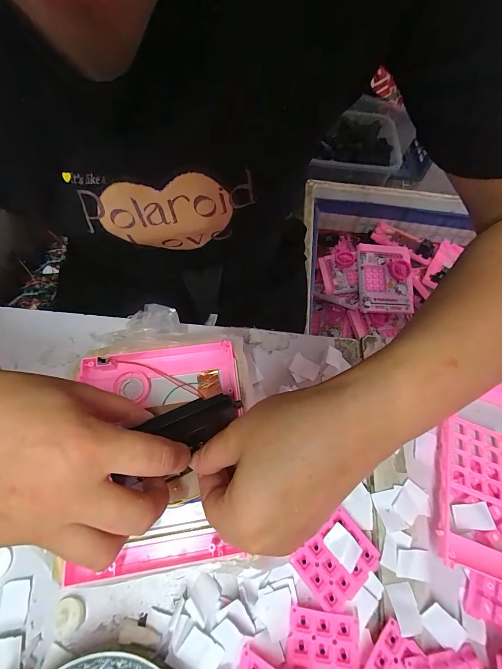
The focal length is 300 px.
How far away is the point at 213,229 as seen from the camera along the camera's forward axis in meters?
0.255

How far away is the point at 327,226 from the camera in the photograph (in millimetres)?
931

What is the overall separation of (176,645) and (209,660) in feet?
0.086

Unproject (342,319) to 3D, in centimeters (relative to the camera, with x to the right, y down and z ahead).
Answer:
(22.6, -3.8, 74.6)

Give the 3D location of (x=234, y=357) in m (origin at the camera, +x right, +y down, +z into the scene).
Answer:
(-0.015, 0.021, 0.273)

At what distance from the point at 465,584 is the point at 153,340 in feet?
1.061

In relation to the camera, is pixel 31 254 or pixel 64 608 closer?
pixel 64 608

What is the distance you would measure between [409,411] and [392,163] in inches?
51.00

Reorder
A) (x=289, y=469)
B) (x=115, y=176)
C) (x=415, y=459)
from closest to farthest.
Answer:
(x=289, y=469) → (x=115, y=176) → (x=415, y=459)

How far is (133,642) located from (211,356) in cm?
21.5

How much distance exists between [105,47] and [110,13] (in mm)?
15

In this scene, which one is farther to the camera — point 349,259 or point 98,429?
point 349,259

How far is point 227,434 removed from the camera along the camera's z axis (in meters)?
0.173

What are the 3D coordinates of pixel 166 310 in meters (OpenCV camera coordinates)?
(-0.084, -0.024, 0.299)

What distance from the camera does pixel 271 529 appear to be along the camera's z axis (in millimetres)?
144

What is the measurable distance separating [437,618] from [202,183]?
365mm

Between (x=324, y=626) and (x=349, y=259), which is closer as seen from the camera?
(x=324, y=626)

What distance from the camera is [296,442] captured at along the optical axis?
0.470 ft

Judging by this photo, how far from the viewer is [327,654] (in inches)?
8.47

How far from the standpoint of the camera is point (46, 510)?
14.1 cm

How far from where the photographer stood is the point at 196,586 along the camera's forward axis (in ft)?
0.761

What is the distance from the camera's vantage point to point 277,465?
143 mm

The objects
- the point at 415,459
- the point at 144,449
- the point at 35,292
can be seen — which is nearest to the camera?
the point at 144,449
